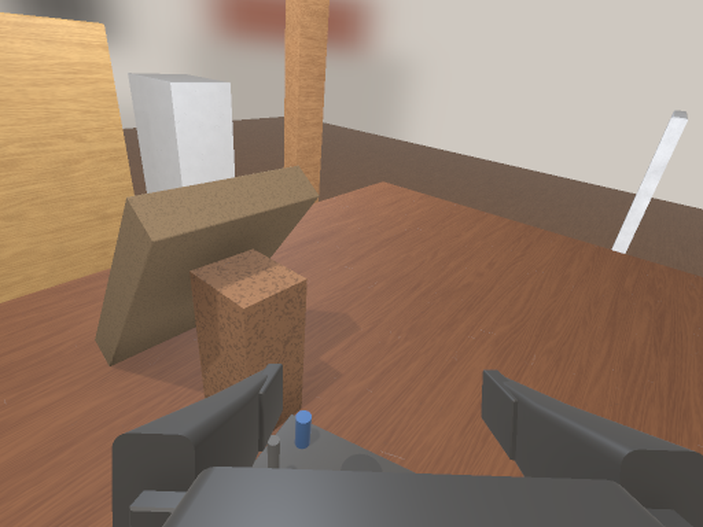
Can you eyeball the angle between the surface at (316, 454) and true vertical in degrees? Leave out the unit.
90

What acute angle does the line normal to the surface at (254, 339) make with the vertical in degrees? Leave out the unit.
90

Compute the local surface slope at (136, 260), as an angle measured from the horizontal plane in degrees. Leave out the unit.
90

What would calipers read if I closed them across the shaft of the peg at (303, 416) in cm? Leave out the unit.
1

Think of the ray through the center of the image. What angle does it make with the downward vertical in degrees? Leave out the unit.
62

